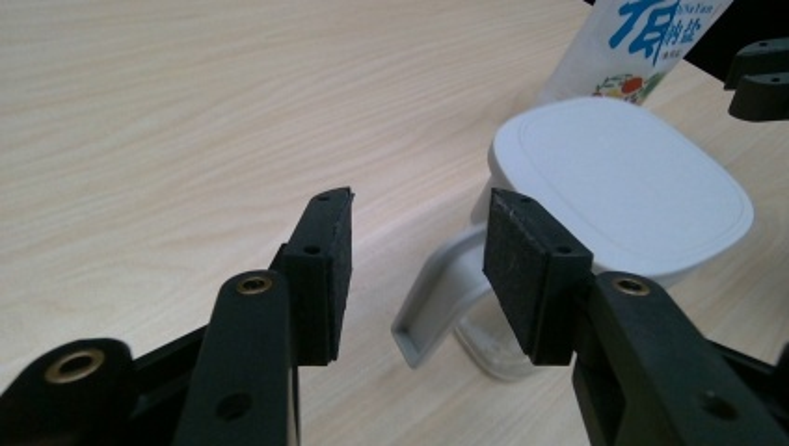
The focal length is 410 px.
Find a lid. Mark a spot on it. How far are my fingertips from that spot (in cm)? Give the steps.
Where the fingertips would meet: at (430, 230), depth ~ 11.2 cm
Lid: at (631, 186), depth ~ 13.5 cm
Ahead = object depth - fingertip depth = 13.5 - 11.2 = 2.3 cm
Right of the fingertips ~ 7.0 cm
Down from the fingertips ~ -1.4 cm
Straight-line distance = sqrt(ahead**2 + right**2 + down**2) = sqrt(2.3**2 + 7.0**2 + (-1.4)**2) = 7.5 cm
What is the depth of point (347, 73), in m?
0.34
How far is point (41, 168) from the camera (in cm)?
23.8
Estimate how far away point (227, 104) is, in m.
0.30
